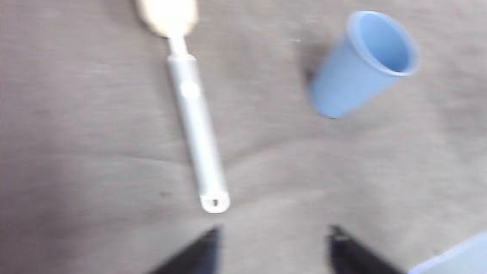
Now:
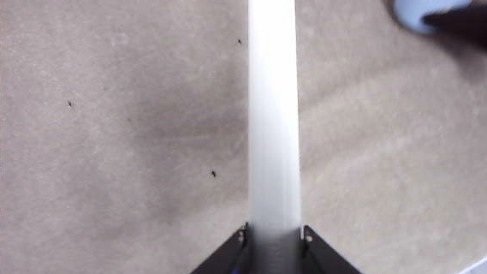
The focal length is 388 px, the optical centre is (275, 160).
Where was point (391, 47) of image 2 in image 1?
[309, 121]
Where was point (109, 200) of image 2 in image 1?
[64, 204]
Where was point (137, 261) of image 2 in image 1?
[84, 263]
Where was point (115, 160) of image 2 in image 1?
[74, 169]
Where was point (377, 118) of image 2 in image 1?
[298, 170]
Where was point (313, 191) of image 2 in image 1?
[247, 219]
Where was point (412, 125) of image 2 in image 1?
[322, 180]
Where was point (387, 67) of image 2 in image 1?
[305, 134]
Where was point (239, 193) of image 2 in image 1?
[185, 213]
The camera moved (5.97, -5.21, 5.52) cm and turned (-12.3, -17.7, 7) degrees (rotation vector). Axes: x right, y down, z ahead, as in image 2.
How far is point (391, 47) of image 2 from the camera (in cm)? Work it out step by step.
Match in image 1: (309, 121)
Lens distortion: small
With the camera's turn undone = (309, 121) rotated by (12.3, 17.7, -7) degrees = (431, 14)
Shift in x = 431 − 391 = 40 px
Pixels from centre = 431 − 275 = 156 px
Depth = (focal length × move right − pixels from centre × move ahead) / shift = (388 × 5.97 − 156 × 5.52) / 40 = (2316.36 − 861.12) / 40 = 1455.24 / 40 = 36.4 cm
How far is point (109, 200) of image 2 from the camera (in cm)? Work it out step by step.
Match in image 1: (64, 204)
Lens distortion: small
With the camera's turn undone = (64, 204) rotated by (12.3, 17.7, -7) degrees = (203, 136)
Shift in x = 203 − 109 = 94 px
Pixels from centre = 203 − 275 = -72 px
Depth = (focal length × move right − pixels from centre × move ahead) / shift = (388 × 5.97 − (-72) × 5.52) / 94 = (2316.36 − (-397.44)) / 94 = 2713.8 / 94 = 28.9 cm
